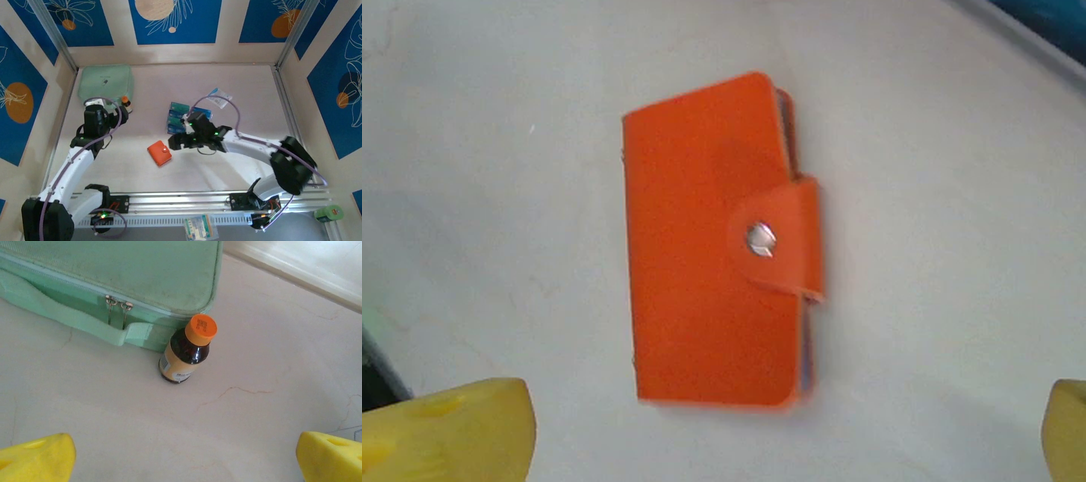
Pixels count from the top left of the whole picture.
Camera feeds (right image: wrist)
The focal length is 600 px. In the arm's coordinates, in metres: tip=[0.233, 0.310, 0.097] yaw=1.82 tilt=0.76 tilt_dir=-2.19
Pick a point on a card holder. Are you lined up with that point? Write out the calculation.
Card holder: pixel (725, 243)
Where the gripper would land if lowered vertically: (947, 340)
Gap right in the picture ≈ -0.064 m
Gap up in the picture ≈ 0.027 m
Picture right, in the arm's axes = (cos(yaw), sin(yaw)) = (cos(1.82), sin(1.82)) = (-0.247, 0.969)
Picture up, in the arm's axes = (-sin(yaw), cos(yaw)) = (-0.969, -0.247)
Move = gap right × picture right + gap up × picture up = -0.064 × (-0.247, 0.969) + 0.027 × (-0.969, -0.247) = (-0.010, -0.069) m
Target = tip + move = (0.233, 0.310) + (-0.010, -0.069) = (0.223, 0.241) m
Distance to move = √((-0.010)² + (-0.069)²) = 0.070 m
Lined up (within 0.02 m)? 0.070 ≥ 0.02, so no
